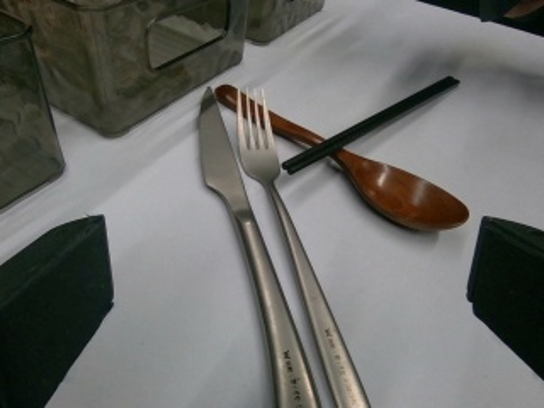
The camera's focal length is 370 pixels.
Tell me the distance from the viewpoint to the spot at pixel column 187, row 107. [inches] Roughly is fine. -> The spot at pixel column 187, row 107 sits about 10 in away.
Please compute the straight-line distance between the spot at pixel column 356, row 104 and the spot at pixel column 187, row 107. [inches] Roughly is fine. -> Roughly 5 in.
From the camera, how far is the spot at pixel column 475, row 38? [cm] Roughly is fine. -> Roughly 43 cm from the viewpoint.
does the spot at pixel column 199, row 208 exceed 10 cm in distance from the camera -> yes
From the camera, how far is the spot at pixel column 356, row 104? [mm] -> About 295 mm from the camera.
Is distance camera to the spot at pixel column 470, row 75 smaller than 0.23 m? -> no
